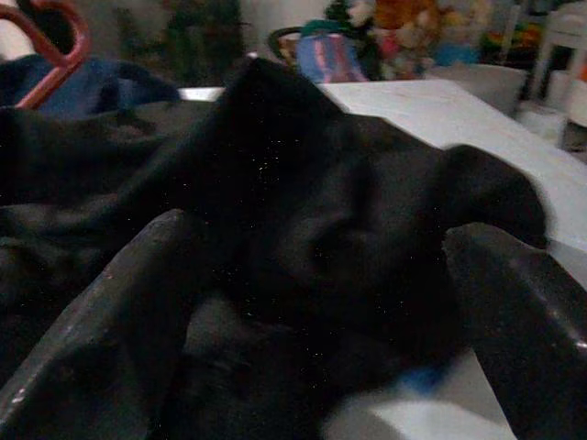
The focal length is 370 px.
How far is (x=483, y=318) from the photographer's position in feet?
0.270

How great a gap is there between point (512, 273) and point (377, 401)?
0.374ft

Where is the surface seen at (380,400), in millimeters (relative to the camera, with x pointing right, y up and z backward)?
(38, -81, -162)

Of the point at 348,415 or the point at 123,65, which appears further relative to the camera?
the point at 123,65

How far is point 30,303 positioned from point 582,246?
0.323 meters

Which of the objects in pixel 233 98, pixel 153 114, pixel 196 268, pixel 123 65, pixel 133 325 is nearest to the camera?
pixel 133 325

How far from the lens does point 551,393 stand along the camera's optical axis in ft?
0.209

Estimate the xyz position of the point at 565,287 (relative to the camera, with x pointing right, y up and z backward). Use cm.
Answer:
(4.9, -1.3, -6.6)

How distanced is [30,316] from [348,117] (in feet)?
0.559

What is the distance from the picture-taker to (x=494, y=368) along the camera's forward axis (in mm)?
78

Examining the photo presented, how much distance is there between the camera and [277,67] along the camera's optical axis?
0.189 m

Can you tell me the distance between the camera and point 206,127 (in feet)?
0.533

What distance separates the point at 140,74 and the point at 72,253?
0.718 feet

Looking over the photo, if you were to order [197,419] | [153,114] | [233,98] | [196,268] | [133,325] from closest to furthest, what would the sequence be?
[133,325] < [196,268] < [197,419] < [233,98] < [153,114]

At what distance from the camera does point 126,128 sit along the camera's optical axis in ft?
0.688

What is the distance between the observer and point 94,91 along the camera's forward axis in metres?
0.299

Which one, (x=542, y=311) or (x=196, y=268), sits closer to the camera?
(x=542, y=311)

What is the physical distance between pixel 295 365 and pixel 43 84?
28.9 centimetres

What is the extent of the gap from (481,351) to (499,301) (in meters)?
0.014

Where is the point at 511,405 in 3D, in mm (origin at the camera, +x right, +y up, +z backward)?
(43, -37, -73)

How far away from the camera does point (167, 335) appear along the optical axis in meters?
0.073

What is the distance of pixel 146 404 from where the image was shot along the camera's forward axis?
2.58 inches

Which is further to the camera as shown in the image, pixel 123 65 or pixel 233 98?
pixel 123 65
